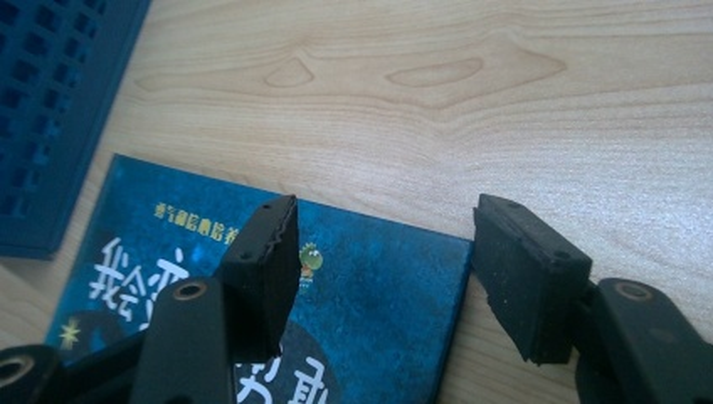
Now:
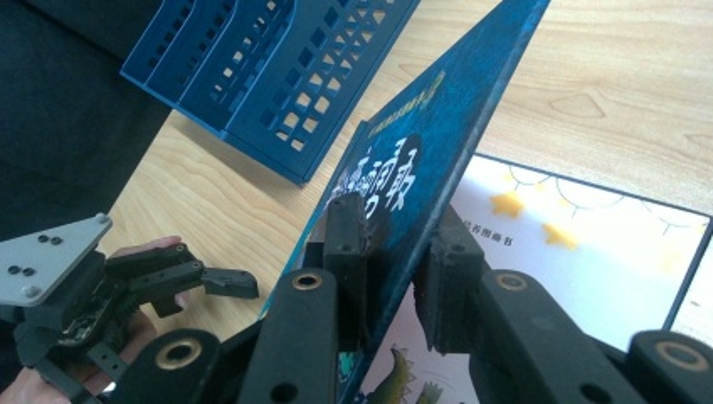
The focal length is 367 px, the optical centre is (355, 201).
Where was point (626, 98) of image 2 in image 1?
[330, 50]
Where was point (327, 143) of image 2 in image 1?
[70, 197]
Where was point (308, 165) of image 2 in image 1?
[49, 231]
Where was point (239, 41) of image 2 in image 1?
out of view
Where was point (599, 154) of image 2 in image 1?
[313, 125]
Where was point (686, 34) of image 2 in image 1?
out of view
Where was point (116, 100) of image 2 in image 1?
out of view
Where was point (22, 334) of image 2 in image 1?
out of view
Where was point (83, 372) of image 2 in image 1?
out of view
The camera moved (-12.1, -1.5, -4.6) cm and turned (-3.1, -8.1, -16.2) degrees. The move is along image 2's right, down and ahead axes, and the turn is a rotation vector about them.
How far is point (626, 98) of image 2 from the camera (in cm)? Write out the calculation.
Same point in image 1: (330, 50)
Lens distortion: small
Without the rotation = (330, 50) rotated by (3.1, 8.1, 16.2) degrees = (429, 31)
Parallax in x = 429 − 626 = -197 px
Pixels from centre = 429 − 355 = 74 px
Depth = (focal length × move right − pixels from centre × move ahead) / parallax = (367 × (-12.1) − 74 × (-4.6)) / (-197) = (-4440.7 − (-340.4)) / (-197) = -4100.3 / (-197) = 20.8 cm
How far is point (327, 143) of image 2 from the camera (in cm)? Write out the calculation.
Same point in image 1: (70, 197)
Lens distortion: small
Without the rotation = (70, 197) rotated by (3.1, 8.1, 16.2) degrees = (157, 113)
Parallax in x = 157 − 327 = -170 px
Pixels from centre = 157 − 355 = -198 px
Depth = (focal length × move right − pixels from centre × move ahead) / parallax = (367 × (-12.1) − (-198) × (-4.6)) / (-170) = (-4440.7 − 910.8) / (-170) = -5351.5 / (-170) = 31.5 cm
